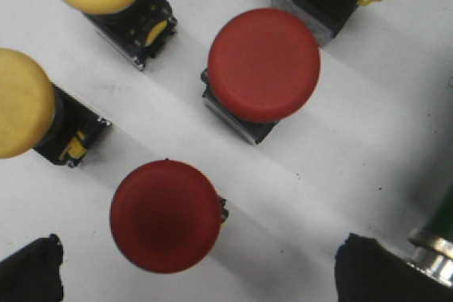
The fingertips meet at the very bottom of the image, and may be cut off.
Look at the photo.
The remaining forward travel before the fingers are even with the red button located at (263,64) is 4cm.
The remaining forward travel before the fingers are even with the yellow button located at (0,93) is 4cm.
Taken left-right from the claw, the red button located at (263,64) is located 2cm to the right.
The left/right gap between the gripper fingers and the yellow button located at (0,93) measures 7cm to the left.
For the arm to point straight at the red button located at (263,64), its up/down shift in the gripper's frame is 6cm up.
